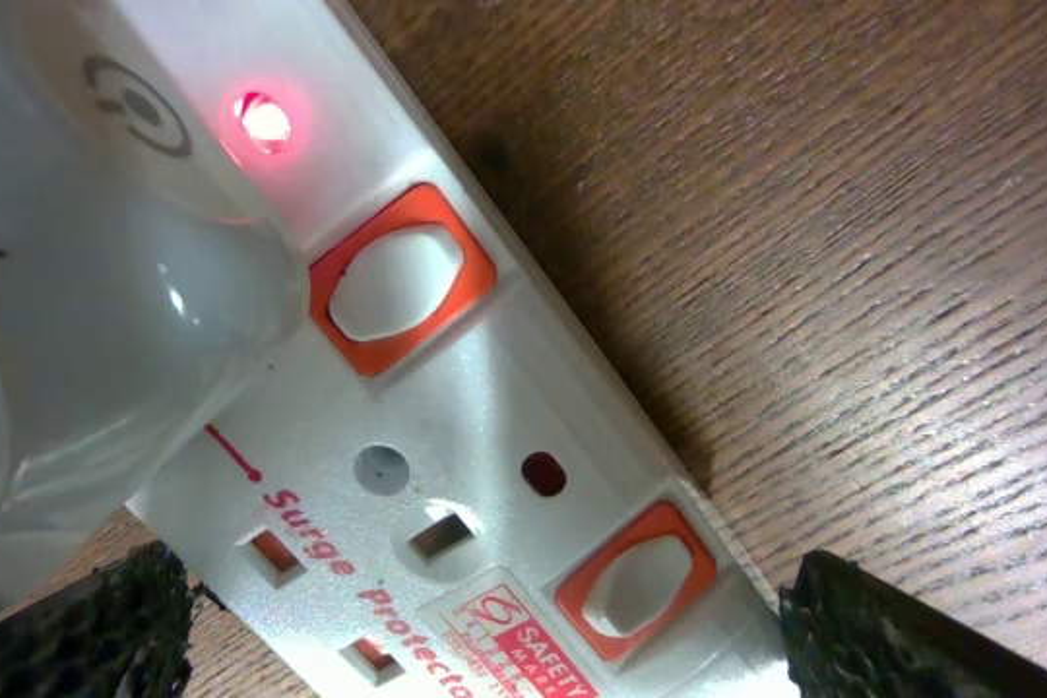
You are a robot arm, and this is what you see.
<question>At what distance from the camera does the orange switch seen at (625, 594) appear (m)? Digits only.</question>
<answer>0.088</answer>
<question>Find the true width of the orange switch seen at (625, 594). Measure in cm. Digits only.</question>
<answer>2.2</answer>
